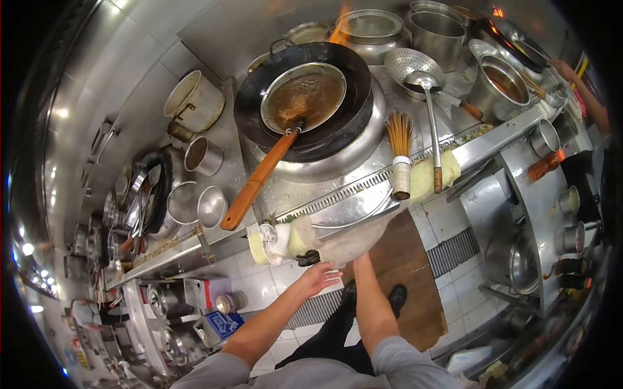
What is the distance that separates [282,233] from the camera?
22.73 inches

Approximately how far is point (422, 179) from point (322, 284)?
16.81 inches

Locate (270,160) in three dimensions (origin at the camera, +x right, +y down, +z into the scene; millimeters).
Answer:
(-100, -79, 445)

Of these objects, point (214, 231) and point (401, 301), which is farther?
point (401, 301)

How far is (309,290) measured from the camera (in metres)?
0.51

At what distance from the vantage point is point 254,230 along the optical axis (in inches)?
25.61

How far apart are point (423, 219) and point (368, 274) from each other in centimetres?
89.2

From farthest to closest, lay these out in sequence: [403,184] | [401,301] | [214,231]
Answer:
[401,301]
[214,231]
[403,184]

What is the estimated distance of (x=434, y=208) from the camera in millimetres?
1238

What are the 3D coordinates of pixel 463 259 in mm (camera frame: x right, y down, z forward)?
(1084, 470, 1086)

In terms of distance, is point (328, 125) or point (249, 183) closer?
point (249, 183)

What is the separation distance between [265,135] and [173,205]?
0.62 m

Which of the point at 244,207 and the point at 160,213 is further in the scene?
the point at 160,213

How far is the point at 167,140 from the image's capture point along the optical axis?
3.692 feet

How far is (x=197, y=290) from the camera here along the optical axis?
1265 mm

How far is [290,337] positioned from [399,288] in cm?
95.8

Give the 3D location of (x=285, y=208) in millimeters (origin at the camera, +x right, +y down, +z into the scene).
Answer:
(-100, 47, 695)

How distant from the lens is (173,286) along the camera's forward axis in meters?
1.29

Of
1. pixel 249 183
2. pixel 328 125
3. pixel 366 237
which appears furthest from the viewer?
pixel 366 237

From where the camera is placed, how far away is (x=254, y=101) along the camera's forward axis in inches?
24.32

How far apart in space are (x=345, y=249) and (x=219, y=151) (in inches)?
25.87

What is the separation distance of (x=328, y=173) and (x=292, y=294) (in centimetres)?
40.3

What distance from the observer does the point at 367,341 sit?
0.36m
